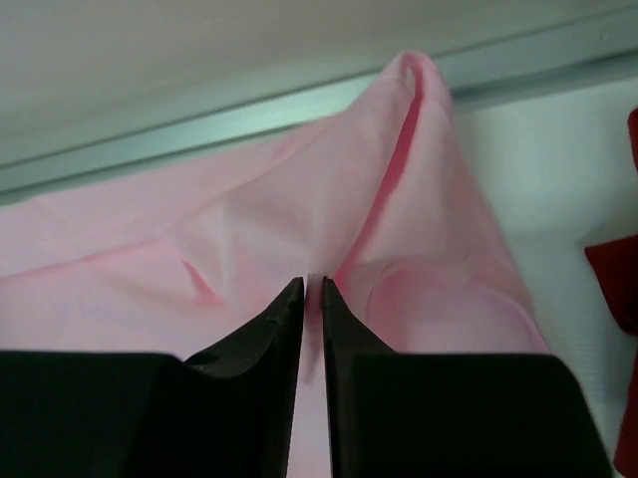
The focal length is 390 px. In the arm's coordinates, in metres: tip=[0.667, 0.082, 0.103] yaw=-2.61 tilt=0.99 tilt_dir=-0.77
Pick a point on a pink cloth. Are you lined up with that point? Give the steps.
Pink cloth: pixel (160, 259)
Spot straight below the gripper: (352, 280)
Offset right in the picture ≈ -0.154 m
Offset up in the picture ≈ 0.010 m
Picture right, in the arm's axes = (cos(yaw), sin(yaw)) = (cos(-2.61), sin(-2.61)) = (-0.862, -0.507)
Picture up, in the arm's axes = (-sin(yaw), cos(yaw)) = (0.507, -0.862)
Move = offset right · picture right + offset up · picture up = -0.154 · (-0.862, -0.507) + 0.010 · (0.507, -0.862) = (0.138, 0.069) m
Target = tip + move = (0.667, 0.082) + (0.138, 0.069) = (0.805, 0.151) m
Distance to move = √(0.138² + 0.069²) = 0.154 m
Lined up (within 0.02 m)? 0.154 ≥ 0.02, so no
